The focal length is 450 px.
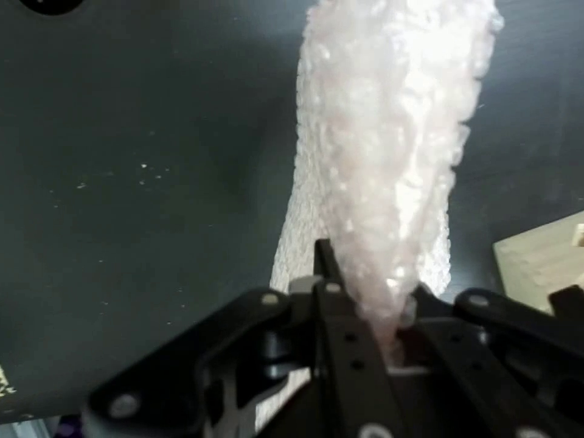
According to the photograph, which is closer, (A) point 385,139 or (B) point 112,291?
(A) point 385,139

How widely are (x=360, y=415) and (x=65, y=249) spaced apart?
1.389ft

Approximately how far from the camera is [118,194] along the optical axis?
1.344 ft

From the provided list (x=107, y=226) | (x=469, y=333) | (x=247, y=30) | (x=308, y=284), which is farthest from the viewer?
(x=107, y=226)

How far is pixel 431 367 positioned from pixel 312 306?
3.8cm

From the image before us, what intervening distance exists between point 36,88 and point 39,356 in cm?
28.3

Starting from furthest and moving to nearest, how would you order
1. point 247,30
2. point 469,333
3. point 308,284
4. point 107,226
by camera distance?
point 107,226
point 247,30
point 308,284
point 469,333

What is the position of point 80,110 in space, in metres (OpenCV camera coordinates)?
(-0.186, -0.095, 0.380)

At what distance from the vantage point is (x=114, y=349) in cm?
46.7

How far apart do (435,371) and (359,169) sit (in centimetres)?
7.6

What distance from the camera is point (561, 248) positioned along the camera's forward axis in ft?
1.443

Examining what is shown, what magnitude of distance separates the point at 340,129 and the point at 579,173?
0.379 m

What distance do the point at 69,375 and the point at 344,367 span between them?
485mm

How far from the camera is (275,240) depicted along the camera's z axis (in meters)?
0.435

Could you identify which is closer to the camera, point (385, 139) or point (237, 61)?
point (385, 139)

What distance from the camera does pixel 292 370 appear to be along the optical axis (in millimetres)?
126

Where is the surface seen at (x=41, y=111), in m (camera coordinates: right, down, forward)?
(-0.220, -0.095, 0.379)

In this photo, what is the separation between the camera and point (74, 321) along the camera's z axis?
45.4cm

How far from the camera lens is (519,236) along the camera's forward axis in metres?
0.458

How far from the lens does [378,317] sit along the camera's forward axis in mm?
126

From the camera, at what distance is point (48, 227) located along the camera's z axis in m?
0.417

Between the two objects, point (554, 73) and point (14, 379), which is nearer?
point (554, 73)

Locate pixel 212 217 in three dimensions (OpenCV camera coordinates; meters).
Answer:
(-0.077, -0.001, 0.424)
